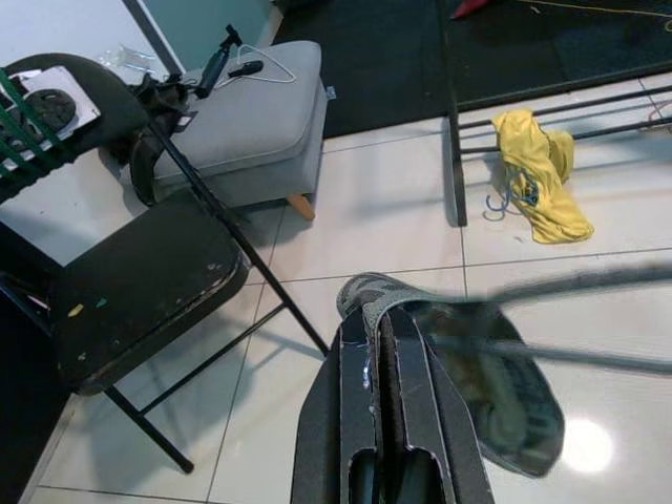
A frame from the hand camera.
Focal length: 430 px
Compute the depth of the spot at pixel [138, 77] in camera coordinates. (in inches) Answer: Roughly 40.7 in.
Guess how far the spot at pixel [267, 160] is from the lens. (in inches) Answer: Roughly 37.0 in.
Determine whether the spot at pixel [362, 255] is located at a distance greater than 30 in from the camera. Answer yes or no. Answer: Yes.
